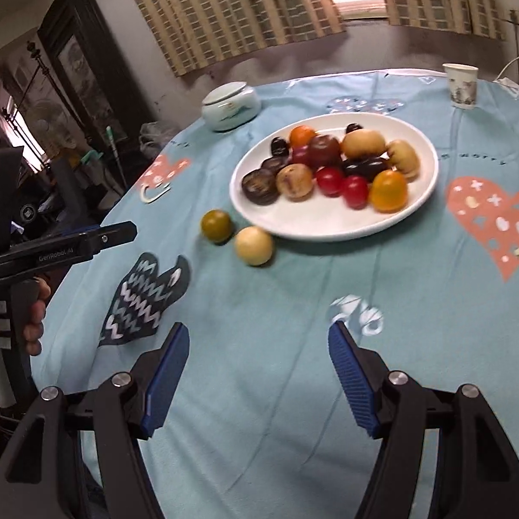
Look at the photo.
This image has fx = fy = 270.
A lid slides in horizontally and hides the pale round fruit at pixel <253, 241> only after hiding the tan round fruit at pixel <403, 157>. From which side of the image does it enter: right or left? right
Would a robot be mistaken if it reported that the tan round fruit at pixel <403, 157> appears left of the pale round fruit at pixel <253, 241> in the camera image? yes
